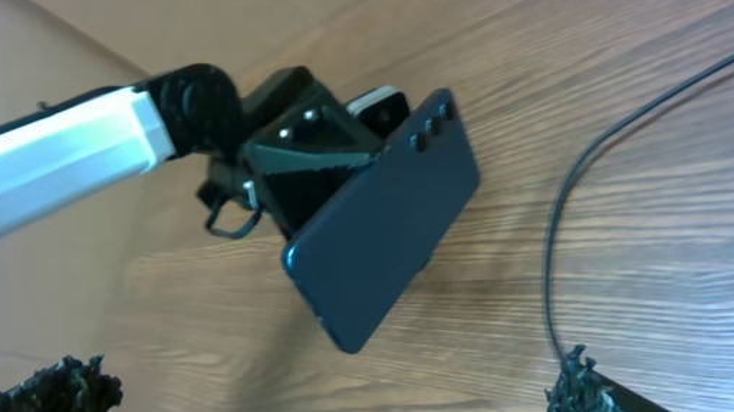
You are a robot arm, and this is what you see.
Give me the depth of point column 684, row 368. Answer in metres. 0.278 m
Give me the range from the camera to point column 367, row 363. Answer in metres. 0.428 m
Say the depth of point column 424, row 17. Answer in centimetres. 57.8 cm
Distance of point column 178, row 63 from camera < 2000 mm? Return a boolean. true
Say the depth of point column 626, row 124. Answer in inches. 14.0 in
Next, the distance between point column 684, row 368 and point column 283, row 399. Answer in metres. 0.356 m
